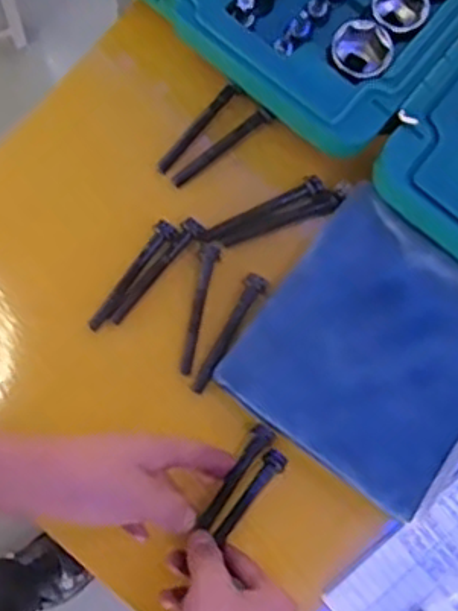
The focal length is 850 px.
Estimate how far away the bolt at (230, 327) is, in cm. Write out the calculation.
Edge pixels: (262, 276), (201, 393)
Real size ≈ 9.4 cm
Size in pixels = √((262 - 201)² + (393 - 276)²) = 132 px
Depth = focal length · real size / size in pixels = 850 · 9.4 / 132 = 60.5 cm
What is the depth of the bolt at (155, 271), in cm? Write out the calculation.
Edge pixels: (199, 223), (110, 320)
Real size ≈ 9.5 cm
Size in pixels = √((199 - 110)² + (320 - 223)²) = 132 px
Depth = focal length · real size / size in pixels = 850 · 9.5 / 132 = 61.2 cm
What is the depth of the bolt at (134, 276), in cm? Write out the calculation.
Edge pixels: (173, 225), (98, 331)
Real size ≈ 9.5 cm
Size in pixels = √((173 - 98)² + (331 - 225)²) = 130 px
Depth = focal length · real size / size in pixels = 850 · 9.5 / 130 = 62.1 cm
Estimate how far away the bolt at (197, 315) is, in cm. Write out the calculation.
Edge pixels: (212, 242), (185, 376)
Real size ≈ 9.9 cm
Size in pixels = √((212 - 185)² + (376 - 242)²) = 137 px
Depth = focal length · real size / size in pixels = 850 · 9.9 / 137 = 61.4 cm
